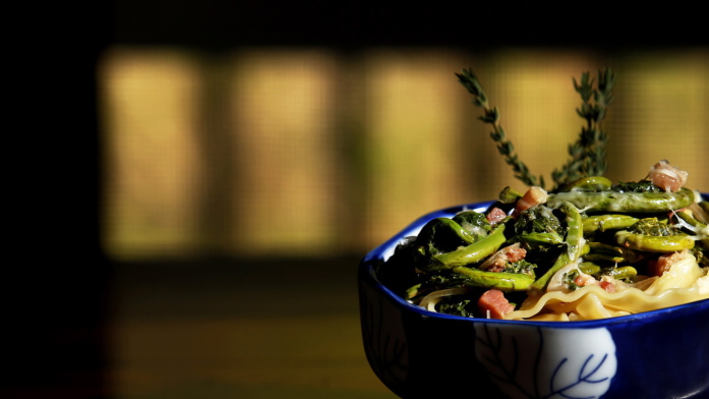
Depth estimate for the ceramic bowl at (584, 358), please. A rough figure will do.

55cm

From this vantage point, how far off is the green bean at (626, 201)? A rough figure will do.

62cm

